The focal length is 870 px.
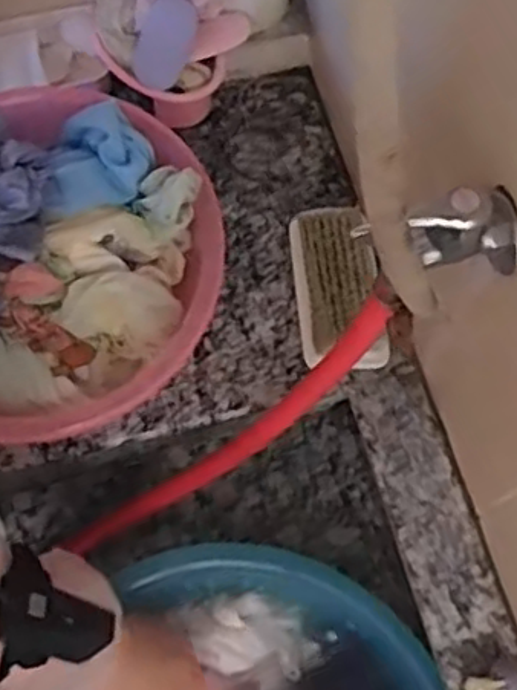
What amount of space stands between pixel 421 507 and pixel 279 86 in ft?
1.28

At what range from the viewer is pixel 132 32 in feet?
2.30

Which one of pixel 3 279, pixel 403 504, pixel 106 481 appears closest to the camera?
pixel 3 279

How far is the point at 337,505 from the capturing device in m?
0.83

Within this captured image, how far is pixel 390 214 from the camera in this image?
15.32 inches

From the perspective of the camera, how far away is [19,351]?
595 mm

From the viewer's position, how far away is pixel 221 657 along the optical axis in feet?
2.27

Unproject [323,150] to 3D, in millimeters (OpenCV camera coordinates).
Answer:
(57, -173, 762)

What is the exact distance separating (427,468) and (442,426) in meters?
0.04

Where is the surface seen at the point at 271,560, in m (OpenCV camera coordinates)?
(0.009, 0.168, 0.712)

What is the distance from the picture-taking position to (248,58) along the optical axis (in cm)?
75.7

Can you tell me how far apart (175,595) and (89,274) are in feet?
0.88

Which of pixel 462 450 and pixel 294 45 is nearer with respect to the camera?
pixel 462 450

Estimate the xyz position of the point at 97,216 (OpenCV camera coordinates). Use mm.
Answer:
(-119, -95, 625)

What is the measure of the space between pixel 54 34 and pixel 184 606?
51.7 cm

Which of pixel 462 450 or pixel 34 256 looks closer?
pixel 34 256

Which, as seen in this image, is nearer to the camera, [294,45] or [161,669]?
[161,669]

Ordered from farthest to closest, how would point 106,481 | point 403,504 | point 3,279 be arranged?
point 106,481, point 403,504, point 3,279

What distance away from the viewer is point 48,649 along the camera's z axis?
0.48 metres

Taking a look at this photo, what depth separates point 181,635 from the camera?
2.205 ft

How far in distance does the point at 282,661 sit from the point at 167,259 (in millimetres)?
323

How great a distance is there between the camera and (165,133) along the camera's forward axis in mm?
649

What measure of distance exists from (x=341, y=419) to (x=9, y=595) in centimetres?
44.7
